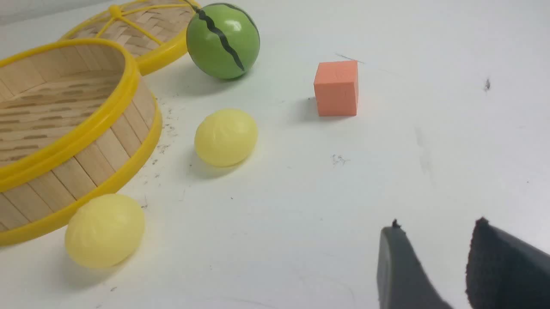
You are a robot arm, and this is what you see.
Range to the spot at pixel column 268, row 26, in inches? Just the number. 20.3
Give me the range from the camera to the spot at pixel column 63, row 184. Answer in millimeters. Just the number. 309
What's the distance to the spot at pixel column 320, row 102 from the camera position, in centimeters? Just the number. 34.8
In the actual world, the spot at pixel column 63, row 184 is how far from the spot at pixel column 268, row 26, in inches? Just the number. 12.7
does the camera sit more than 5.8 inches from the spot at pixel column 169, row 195 Yes
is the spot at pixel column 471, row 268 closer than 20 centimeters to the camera Yes
